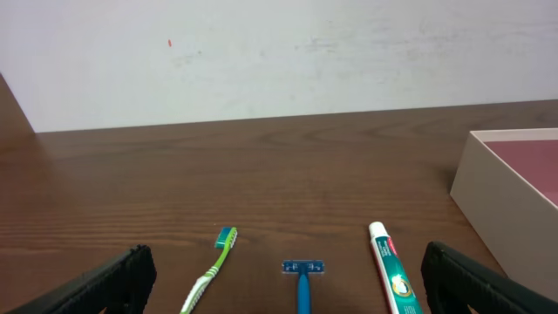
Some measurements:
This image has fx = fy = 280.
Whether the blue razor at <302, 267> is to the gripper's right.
yes
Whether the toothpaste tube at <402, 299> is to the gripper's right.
yes
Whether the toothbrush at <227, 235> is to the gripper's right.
no
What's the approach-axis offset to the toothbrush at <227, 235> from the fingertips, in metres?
0.177 m
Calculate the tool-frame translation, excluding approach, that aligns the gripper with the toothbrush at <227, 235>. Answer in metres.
left by 0.059 m, then down by 0.148 m
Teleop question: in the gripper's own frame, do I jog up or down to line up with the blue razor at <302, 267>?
down
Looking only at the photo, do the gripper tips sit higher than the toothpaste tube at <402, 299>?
yes
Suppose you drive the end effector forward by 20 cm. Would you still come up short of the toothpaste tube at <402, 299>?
no
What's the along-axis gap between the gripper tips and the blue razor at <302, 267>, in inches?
5.2 in
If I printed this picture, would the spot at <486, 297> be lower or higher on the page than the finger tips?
lower
